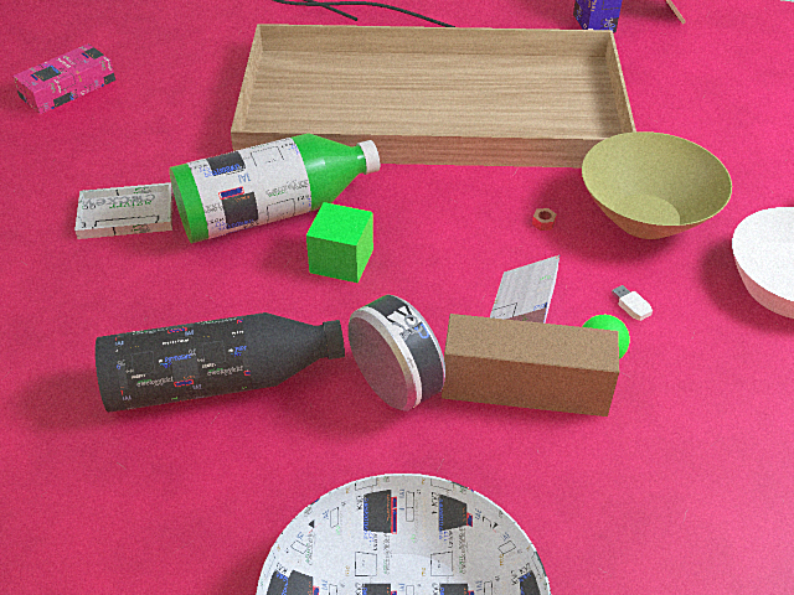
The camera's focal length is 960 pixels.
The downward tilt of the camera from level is 46 deg.
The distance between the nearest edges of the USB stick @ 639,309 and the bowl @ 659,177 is 5.2 centimetres.
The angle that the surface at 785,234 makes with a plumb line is 29 deg.
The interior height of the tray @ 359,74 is 3.2 centimetres.
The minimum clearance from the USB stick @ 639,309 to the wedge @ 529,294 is 4.9 centimetres.
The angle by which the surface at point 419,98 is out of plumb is 90 deg.
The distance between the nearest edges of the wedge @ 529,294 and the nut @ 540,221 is 6.3 centimetres.
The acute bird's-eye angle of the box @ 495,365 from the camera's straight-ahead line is 82 deg.
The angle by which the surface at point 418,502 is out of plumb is 36 deg.
